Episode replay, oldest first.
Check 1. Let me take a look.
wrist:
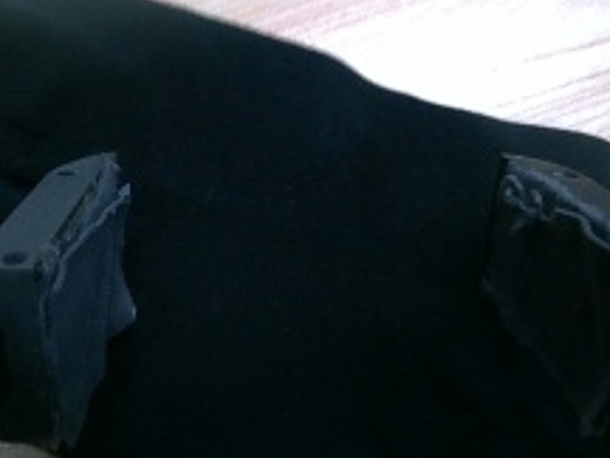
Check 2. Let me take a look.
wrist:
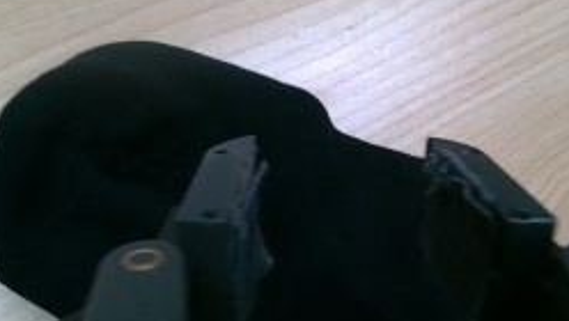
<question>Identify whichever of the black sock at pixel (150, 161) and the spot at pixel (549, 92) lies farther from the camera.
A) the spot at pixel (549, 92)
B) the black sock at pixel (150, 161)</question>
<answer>A</answer>
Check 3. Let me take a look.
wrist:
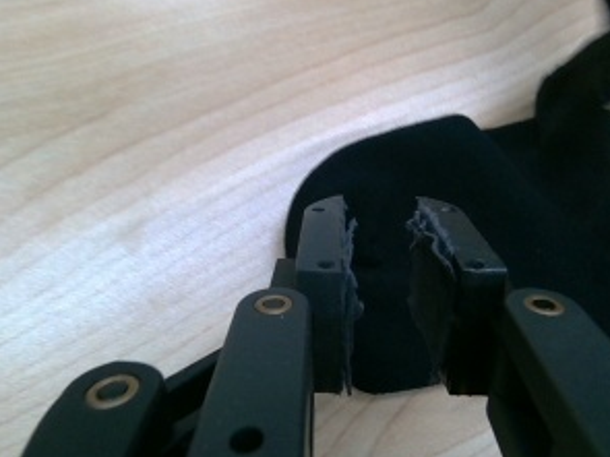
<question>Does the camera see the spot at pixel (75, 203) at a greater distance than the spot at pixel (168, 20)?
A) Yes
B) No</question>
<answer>B</answer>
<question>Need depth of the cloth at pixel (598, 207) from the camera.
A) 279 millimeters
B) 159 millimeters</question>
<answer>B</answer>
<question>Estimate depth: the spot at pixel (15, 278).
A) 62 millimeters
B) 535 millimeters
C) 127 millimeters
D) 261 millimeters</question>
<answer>C</answer>
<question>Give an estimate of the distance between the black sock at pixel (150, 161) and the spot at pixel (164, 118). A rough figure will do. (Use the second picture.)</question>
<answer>12 millimeters.</answer>
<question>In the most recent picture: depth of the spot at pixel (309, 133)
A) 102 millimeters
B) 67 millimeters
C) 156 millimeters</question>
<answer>C</answer>
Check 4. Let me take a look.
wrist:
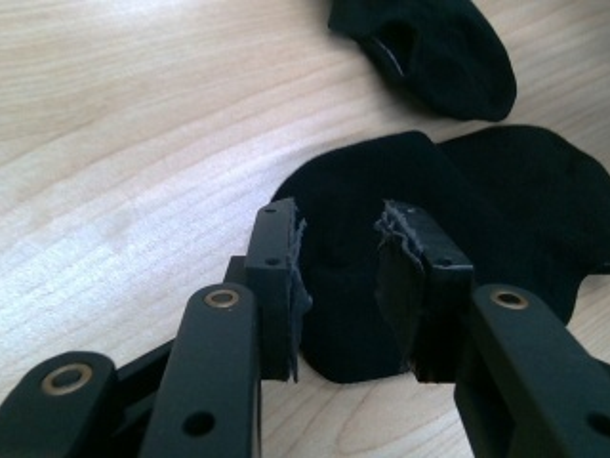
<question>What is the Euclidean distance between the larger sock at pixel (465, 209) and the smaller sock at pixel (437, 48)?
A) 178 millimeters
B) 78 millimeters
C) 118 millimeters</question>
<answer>B</answer>
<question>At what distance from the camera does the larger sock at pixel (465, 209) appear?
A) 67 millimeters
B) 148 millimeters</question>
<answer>B</answer>
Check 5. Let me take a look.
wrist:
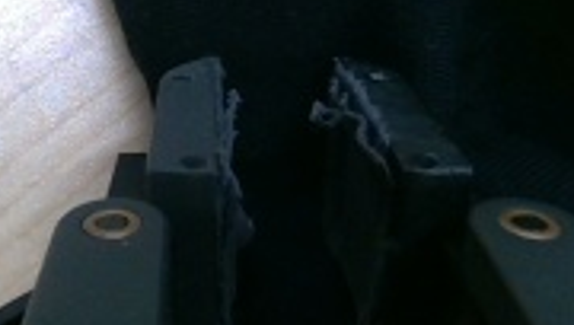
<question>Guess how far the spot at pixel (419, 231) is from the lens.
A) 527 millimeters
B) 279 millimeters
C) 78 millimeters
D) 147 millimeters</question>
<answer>C</answer>
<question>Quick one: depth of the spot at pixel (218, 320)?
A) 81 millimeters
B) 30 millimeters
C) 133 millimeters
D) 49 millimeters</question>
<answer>A</answer>
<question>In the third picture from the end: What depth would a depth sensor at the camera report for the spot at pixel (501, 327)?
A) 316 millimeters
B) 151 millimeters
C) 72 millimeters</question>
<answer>C</answer>
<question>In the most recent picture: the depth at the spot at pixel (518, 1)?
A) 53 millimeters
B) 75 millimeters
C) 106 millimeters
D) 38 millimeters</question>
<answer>C</answer>
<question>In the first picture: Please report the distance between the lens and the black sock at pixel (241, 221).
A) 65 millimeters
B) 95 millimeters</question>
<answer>B</answer>
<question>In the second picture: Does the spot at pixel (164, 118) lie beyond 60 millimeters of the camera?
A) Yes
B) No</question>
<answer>A</answer>
